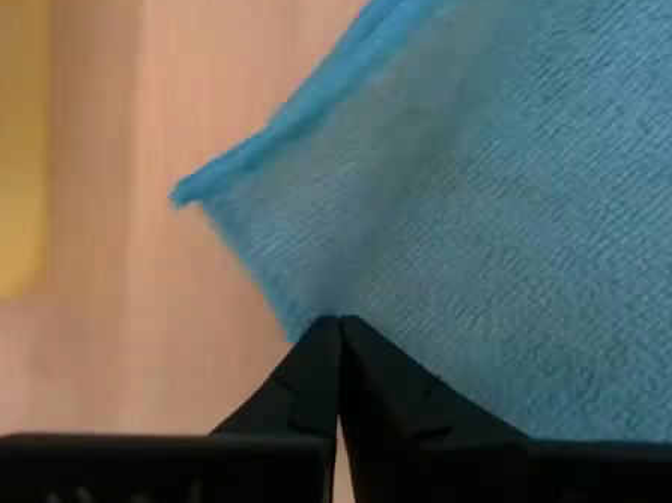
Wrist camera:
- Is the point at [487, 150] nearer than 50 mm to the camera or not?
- No.
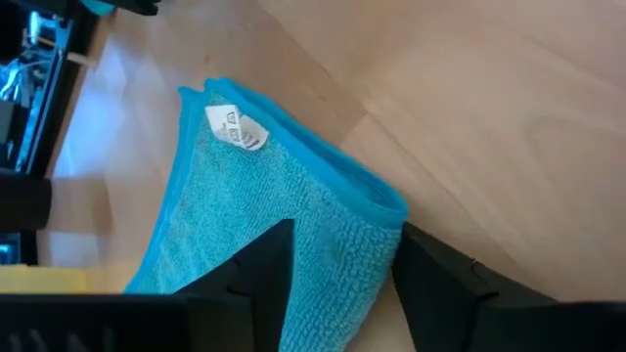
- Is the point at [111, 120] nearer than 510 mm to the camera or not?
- Yes.
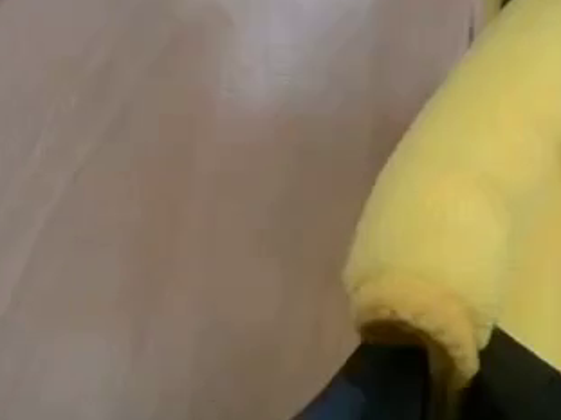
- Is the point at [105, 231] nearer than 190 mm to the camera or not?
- Yes.
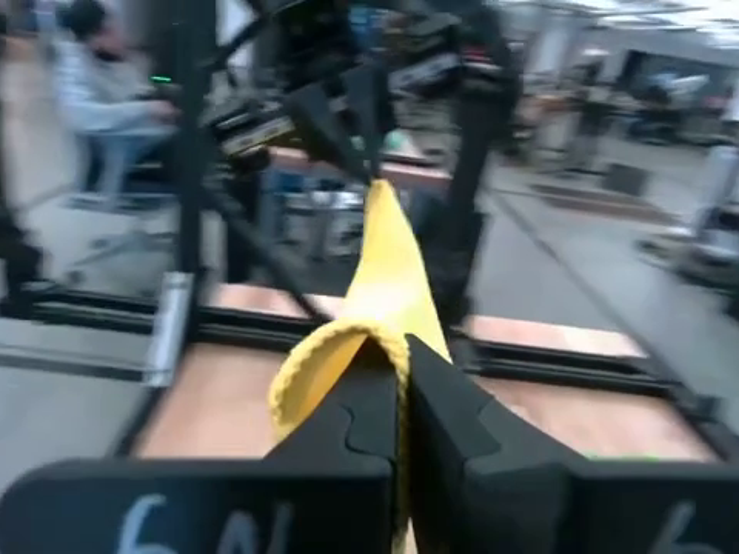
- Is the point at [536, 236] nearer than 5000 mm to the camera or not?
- Yes.
